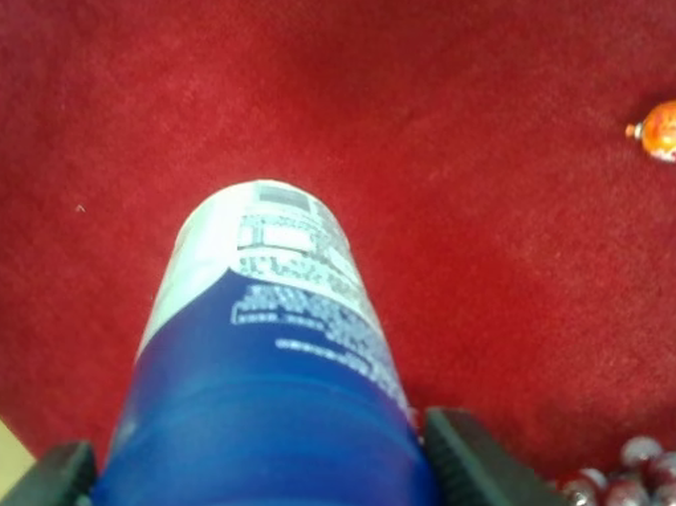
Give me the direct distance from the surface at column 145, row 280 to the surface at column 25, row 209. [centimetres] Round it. 10
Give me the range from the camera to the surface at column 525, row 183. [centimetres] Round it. 42
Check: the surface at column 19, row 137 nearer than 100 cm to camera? yes
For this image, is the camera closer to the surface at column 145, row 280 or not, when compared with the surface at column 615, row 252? no
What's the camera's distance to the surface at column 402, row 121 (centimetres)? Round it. 44
